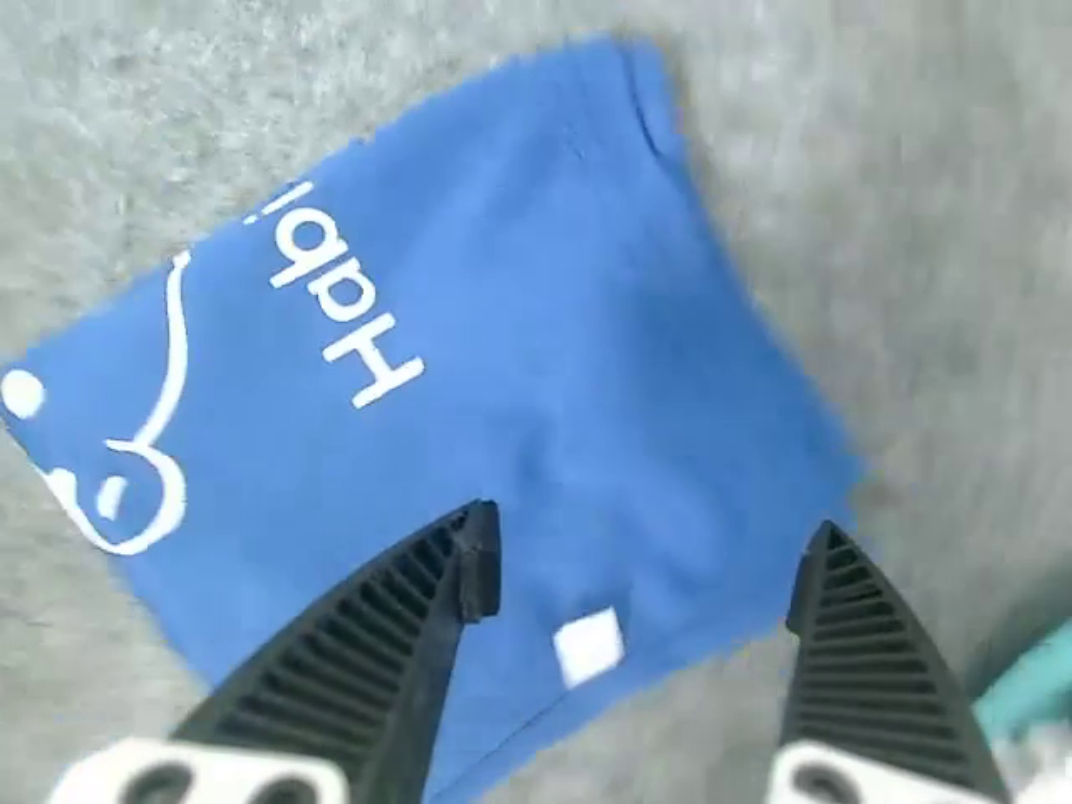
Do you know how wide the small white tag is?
0.8 inches
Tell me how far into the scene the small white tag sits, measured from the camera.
8.5 inches
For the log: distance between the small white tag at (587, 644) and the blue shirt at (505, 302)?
3.9 inches
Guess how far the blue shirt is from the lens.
8.0 inches
